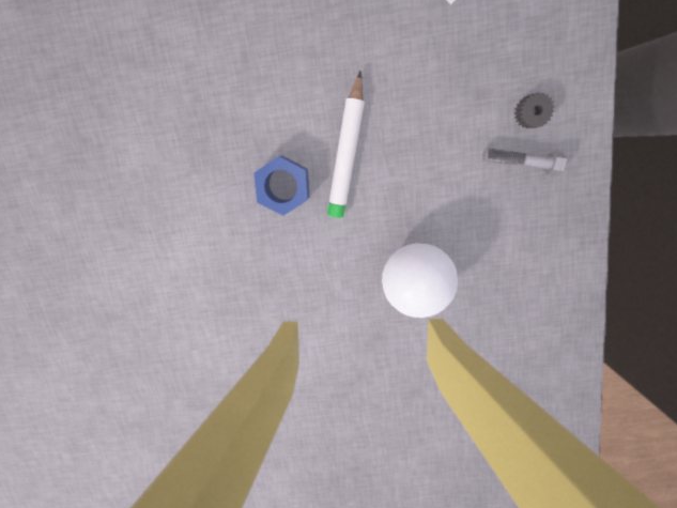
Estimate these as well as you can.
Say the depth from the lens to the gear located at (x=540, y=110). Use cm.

Approx. 28.0 cm.

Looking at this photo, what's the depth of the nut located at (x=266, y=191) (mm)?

Approx. 293 mm.

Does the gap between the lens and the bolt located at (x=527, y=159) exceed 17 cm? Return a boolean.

True

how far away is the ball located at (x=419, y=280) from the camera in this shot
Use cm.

Approx. 26.9 cm.

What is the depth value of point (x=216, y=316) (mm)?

Approx. 340 mm.

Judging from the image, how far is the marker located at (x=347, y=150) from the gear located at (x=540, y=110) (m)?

Approx. 0.143 m.

